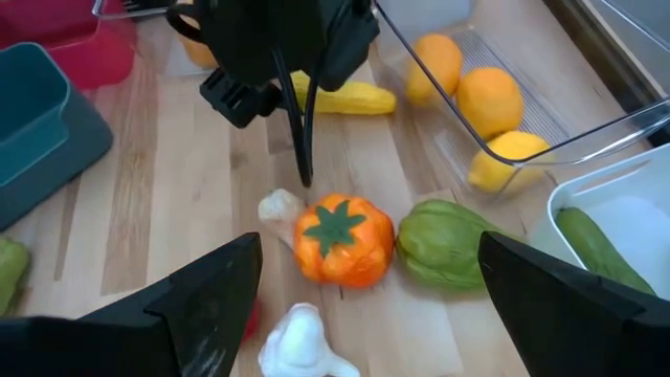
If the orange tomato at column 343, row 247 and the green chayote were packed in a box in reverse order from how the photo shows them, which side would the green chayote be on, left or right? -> left
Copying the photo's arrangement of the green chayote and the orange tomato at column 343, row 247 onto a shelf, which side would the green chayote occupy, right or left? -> right
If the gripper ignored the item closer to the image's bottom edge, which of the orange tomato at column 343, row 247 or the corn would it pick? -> the corn
